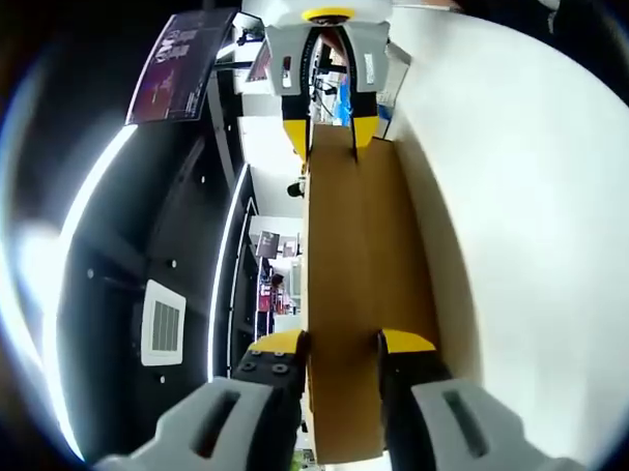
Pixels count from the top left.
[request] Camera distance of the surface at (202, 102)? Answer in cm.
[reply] 62.8 centimetres
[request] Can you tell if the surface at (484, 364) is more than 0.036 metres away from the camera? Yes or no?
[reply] yes
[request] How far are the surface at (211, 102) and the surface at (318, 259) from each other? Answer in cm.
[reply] 447.7 centimetres
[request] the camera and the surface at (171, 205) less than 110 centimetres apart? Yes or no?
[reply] no
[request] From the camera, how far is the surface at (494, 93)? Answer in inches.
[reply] 2.9 inches
